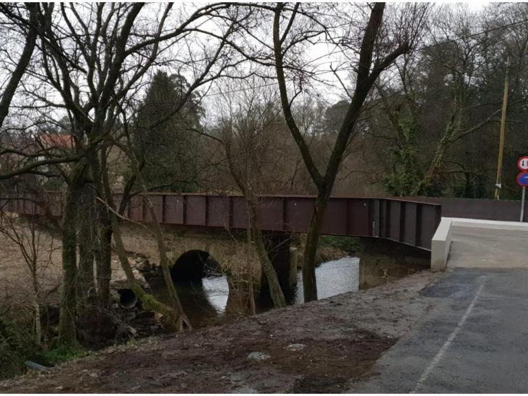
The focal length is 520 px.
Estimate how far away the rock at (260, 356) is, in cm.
552.3
